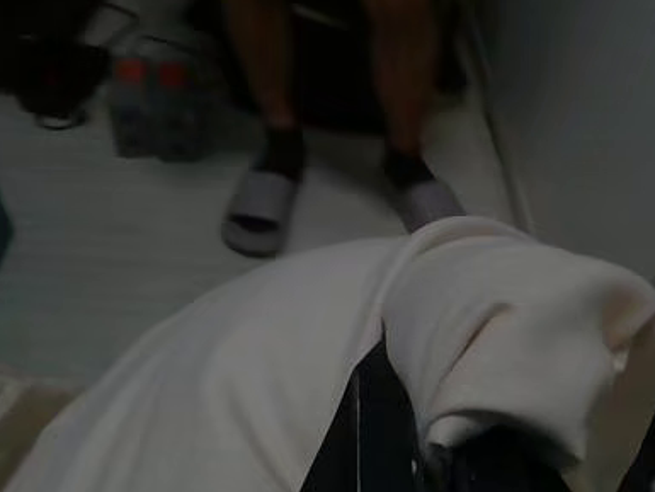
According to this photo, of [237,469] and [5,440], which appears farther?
[5,440]

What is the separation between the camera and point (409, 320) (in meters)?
0.090

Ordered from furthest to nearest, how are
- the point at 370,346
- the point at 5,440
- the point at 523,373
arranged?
1. the point at 5,440
2. the point at 370,346
3. the point at 523,373

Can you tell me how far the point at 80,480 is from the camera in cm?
15.0

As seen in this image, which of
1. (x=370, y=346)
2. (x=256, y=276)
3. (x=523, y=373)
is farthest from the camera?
(x=256, y=276)

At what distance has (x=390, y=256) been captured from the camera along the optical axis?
0.129 meters

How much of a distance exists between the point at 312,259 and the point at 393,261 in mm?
29

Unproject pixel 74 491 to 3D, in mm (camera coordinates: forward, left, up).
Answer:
(149, 55, -53)

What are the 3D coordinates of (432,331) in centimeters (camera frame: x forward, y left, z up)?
(8.2, -1.3, -1.0)

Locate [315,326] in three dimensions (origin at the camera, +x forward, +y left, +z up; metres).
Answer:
(0.129, 0.002, -0.015)

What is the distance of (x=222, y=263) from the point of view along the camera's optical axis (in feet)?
3.721

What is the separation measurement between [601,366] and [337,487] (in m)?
0.033

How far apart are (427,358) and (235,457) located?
5.3 centimetres

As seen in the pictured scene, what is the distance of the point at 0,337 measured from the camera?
0.997 meters

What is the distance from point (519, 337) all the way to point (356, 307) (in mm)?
54

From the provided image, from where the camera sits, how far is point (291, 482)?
10.8 centimetres

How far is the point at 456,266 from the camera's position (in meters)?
0.093

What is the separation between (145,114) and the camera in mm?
1284

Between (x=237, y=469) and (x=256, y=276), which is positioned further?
(x=256, y=276)

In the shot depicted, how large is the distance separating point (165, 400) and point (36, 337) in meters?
0.939

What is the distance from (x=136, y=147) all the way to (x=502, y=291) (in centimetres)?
133.1

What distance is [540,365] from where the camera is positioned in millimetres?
72

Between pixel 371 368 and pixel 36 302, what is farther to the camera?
pixel 36 302
